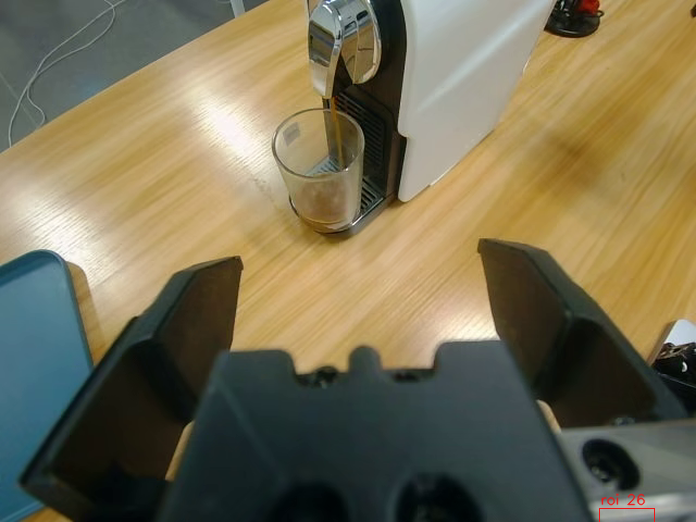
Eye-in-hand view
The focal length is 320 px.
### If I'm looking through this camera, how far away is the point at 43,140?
39.4 centimetres

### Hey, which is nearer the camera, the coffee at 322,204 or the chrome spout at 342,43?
the chrome spout

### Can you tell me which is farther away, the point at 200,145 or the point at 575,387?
the point at 200,145

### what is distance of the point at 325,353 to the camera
29.4 centimetres

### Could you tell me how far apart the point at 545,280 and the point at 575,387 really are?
2.7 centimetres

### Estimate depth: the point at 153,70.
44.2 centimetres

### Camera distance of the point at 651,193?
35.9 centimetres

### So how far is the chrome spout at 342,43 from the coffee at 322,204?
11.4 centimetres

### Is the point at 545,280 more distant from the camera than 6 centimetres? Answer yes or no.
yes

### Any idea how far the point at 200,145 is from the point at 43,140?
20.7 centimetres

